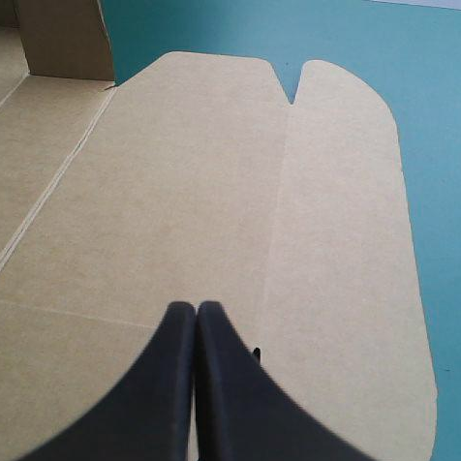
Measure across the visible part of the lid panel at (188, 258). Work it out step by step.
Actual size ≈ 28.4 cm
Opposite edges: (11, 258), (414, 258)
Size in the image = 414 - 11 = 403 px
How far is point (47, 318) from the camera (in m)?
0.304
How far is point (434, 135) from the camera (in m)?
0.448
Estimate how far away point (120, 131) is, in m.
0.448
